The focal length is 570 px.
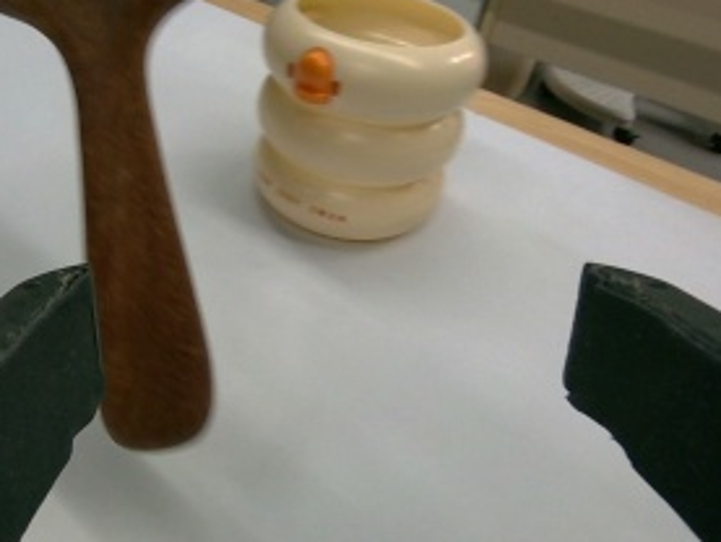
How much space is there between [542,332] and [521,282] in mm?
32

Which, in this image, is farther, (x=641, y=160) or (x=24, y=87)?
(x=641, y=160)

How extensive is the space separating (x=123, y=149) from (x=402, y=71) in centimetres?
13.0

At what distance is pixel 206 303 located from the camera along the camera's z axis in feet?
0.793

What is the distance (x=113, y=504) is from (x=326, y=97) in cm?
17.0

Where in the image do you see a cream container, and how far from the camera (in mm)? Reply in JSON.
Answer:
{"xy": [368, 110], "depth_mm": 236}

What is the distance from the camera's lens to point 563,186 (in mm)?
374

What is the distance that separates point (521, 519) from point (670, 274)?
184 mm

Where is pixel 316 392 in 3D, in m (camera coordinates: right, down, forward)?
(-0.018, 0.047, 0.220)

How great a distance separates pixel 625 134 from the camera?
5.953 ft

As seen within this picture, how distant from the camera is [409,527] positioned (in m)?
0.190

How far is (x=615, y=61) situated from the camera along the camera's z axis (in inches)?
52.18

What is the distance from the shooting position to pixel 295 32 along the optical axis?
234 millimetres

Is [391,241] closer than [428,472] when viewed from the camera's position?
No

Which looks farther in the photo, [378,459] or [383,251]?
[383,251]

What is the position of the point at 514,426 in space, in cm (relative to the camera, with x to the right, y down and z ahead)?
(5.8, 6.0, 23.0)

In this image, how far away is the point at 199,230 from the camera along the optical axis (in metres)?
0.276

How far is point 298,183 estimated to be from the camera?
268 millimetres
